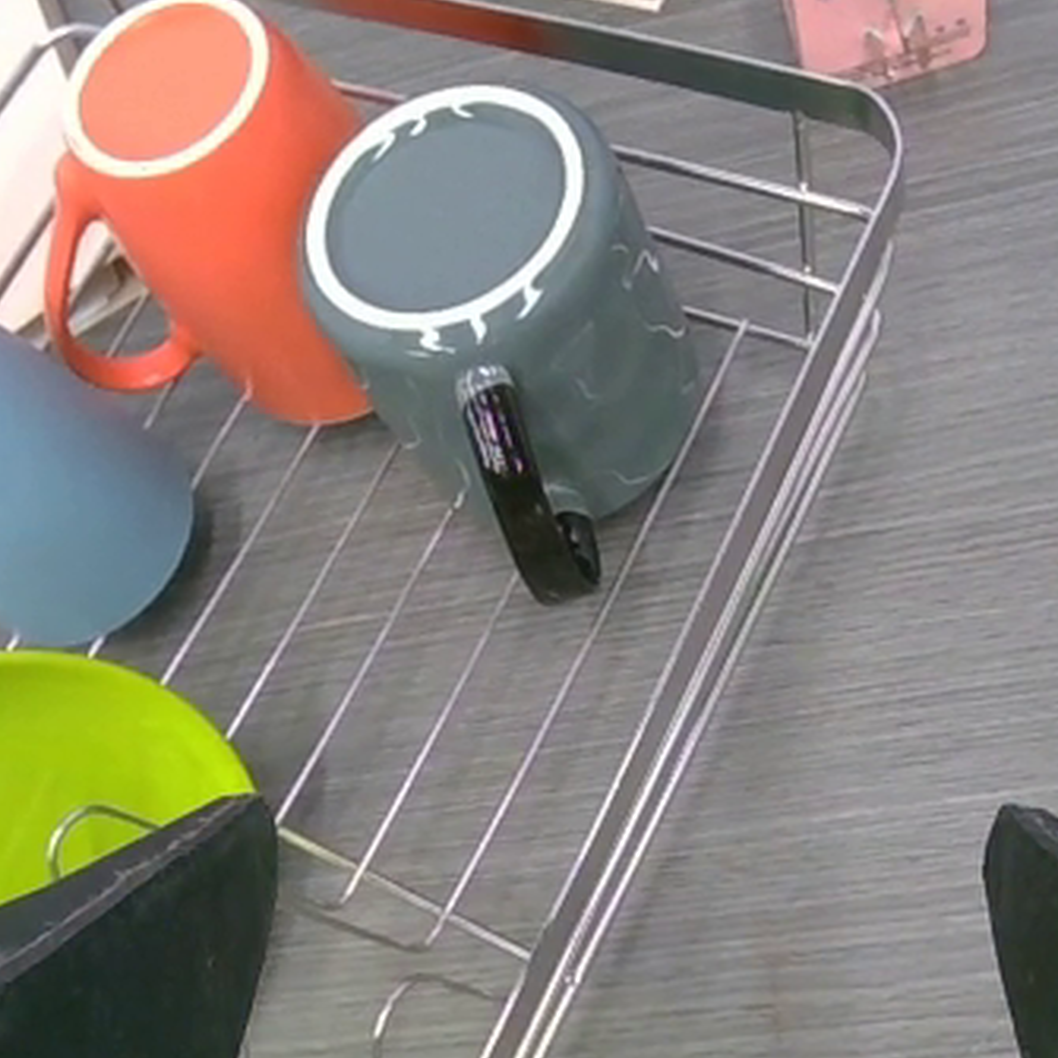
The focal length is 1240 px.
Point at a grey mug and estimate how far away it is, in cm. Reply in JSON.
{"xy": [487, 295], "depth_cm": 28.2}
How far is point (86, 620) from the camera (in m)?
0.372
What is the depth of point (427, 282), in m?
0.287
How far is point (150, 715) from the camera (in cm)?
31.2
